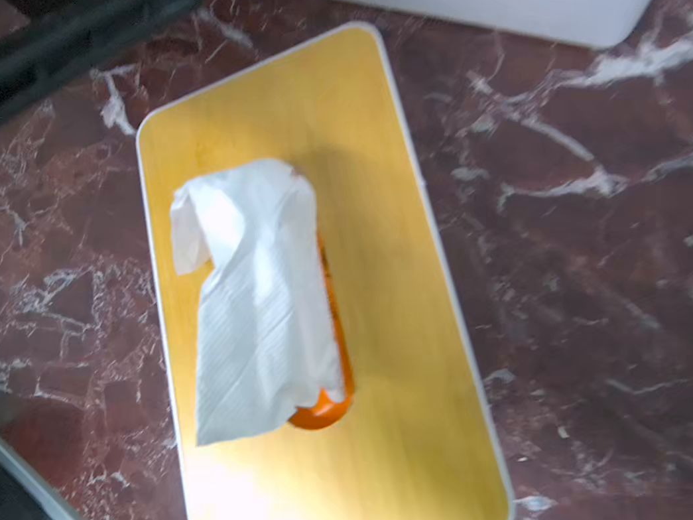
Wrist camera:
The spot at pixel column 130, row 292 appears at a camera distance of 0.316 m.
The estimated depth of the spot at pixel column 117, row 491 from the camera is 0.283 m.
Going straight from the spot at pixel column 511, row 20 to the spot at pixel column 475, row 512 covers 0.263 m.
Along the camera's viewing axis, the spot at pixel column 475, row 512 is 0.160 m out.
Relative to the camera, the spot at pixel column 117, row 152 sits at a depth of 0.347 m.
The estimated depth of the spot at pixel column 511, row 20 from the camera is 0.296 m.
Measured in 3D, the distance from the spot at pixel column 686, row 93 to the spot at pixel column 117, row 152 is 0.377 m.
The spot at pixel column 581, row 402 has a depth from the camera of 0.248 m.
